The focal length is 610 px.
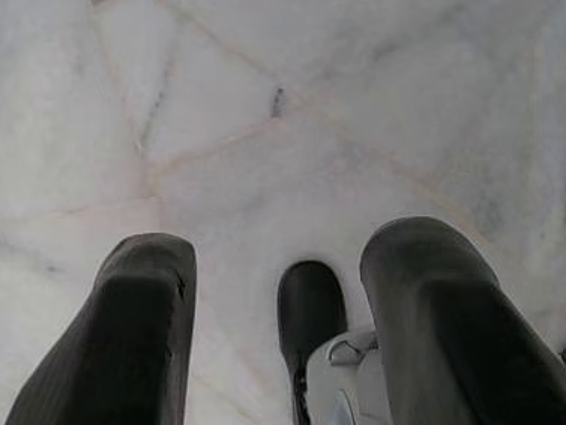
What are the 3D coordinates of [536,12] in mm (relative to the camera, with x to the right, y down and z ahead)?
(272, -215, 673)

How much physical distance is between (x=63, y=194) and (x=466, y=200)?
430 millimetres

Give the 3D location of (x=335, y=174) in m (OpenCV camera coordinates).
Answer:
(0.055, -0.039, 0.653)

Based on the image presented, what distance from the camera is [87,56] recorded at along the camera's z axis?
64.3 centimetres

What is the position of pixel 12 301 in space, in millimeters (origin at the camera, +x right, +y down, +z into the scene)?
(-290, 95, 630)

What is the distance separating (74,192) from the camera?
0.637m

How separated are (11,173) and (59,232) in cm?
8.2

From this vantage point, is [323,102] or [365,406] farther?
[323,102]

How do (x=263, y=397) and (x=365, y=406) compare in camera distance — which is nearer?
(x=365, y=406)

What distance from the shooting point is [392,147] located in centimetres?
65.8

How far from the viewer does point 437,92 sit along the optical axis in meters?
0.663

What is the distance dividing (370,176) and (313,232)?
3.34 inches

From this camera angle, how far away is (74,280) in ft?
2.080

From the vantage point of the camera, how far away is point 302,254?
0.649 meters

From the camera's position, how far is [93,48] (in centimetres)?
64.4

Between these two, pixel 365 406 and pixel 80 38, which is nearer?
pixel 365 406

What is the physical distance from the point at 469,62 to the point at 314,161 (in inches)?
7.78

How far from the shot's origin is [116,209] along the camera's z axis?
2.096 feet

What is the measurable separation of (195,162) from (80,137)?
0.419 feet

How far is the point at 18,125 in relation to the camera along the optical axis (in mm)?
637

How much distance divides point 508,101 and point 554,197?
0.114 m
